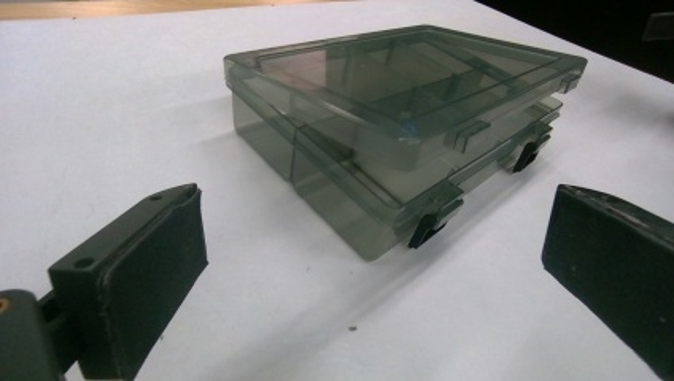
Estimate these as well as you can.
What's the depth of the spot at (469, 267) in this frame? about 17.9 cm
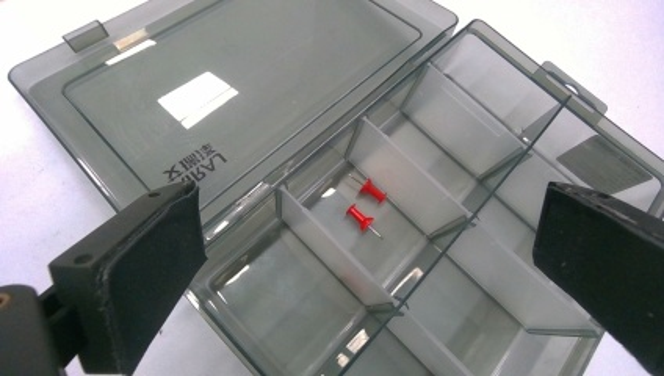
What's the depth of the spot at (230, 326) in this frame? about 15.0 cm
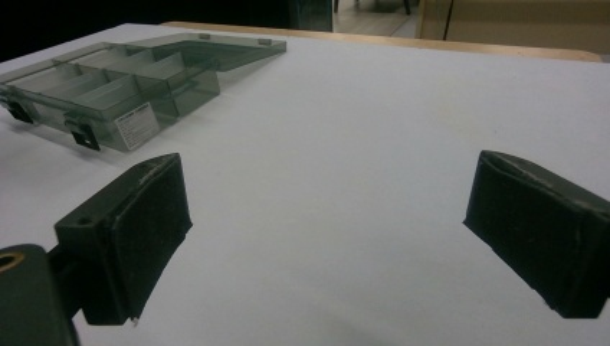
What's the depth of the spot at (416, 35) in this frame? about 148.8 cm
